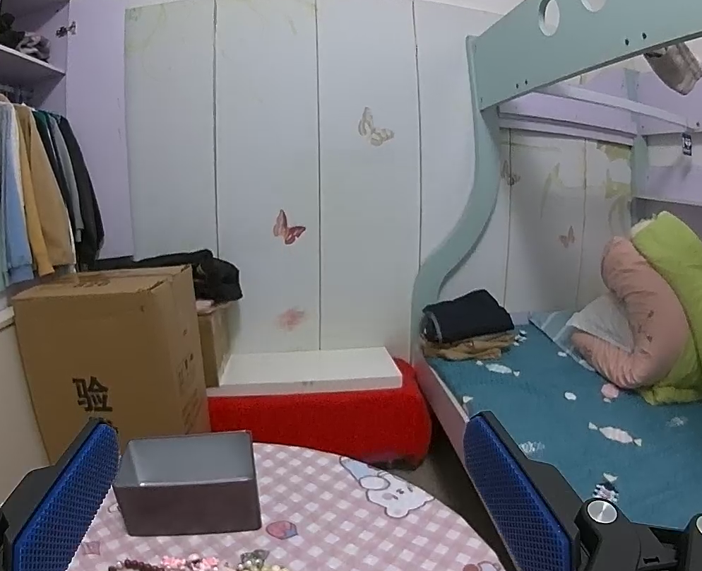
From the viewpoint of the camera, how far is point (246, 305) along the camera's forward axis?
1.72 meters

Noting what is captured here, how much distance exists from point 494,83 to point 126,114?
1.43 metres

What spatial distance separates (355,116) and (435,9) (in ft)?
2.02

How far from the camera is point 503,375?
1410 millimetres

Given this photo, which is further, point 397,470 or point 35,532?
point 397,470

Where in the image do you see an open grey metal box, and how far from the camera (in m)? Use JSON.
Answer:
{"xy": [188, 492], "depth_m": 0.359}

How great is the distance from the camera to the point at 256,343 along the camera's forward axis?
1756 millimetres

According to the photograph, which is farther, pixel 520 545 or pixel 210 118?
pixel 210 118

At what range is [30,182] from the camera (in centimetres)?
101.9

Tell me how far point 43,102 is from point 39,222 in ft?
2.29

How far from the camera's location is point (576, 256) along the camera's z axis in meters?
1.83

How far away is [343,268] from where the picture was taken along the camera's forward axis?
173.8 cm

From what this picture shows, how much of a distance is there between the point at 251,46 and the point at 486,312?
1356 millimetres

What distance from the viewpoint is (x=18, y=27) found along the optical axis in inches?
47.50

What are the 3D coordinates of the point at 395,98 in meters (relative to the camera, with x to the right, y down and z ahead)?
(0.192, -0.735, 1.617)

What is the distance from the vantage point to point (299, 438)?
1457 millimetres

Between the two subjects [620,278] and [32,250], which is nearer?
[32,250]

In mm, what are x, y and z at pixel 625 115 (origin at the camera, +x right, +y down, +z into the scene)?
(1347, -810, 1686)
